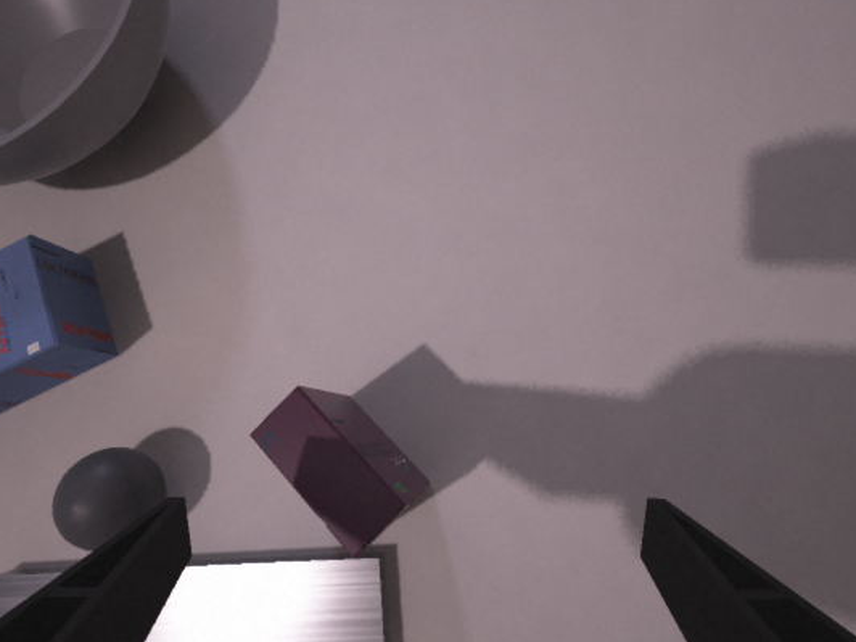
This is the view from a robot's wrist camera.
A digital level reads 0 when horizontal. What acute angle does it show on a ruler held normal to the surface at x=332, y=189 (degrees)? 90°.
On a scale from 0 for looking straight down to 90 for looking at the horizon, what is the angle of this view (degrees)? 13°.
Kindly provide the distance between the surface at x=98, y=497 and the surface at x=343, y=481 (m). 0.08 meters.
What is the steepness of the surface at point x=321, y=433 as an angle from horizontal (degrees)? 0°.
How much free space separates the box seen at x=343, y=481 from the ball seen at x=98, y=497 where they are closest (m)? 0.05 meters.
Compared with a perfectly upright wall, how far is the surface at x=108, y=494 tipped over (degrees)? 54°.
